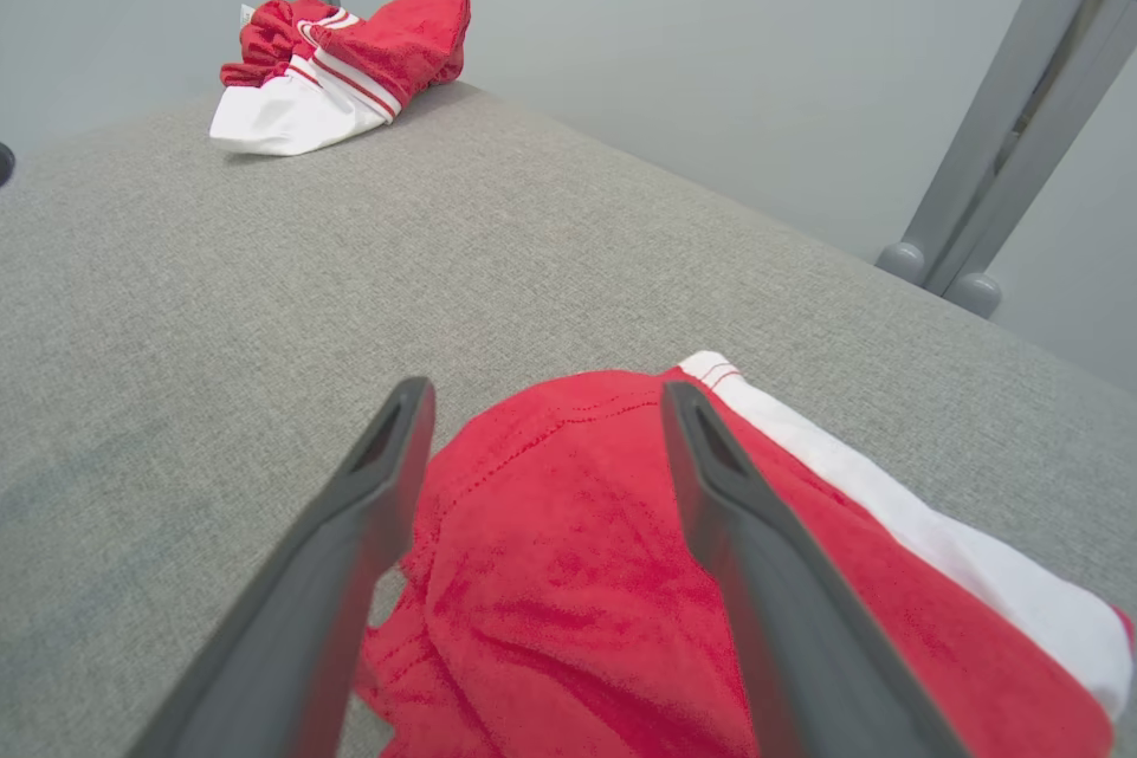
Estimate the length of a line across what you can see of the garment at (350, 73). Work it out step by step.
Physical size ≈ 20.5 cm
Opposite edges: (221, 79), (460, 68)
Size in pixels = √((460 − 221)² + (79 − 68)²) = 239 px
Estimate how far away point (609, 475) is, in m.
0.152
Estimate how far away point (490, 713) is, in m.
0.126
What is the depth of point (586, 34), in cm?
69.5
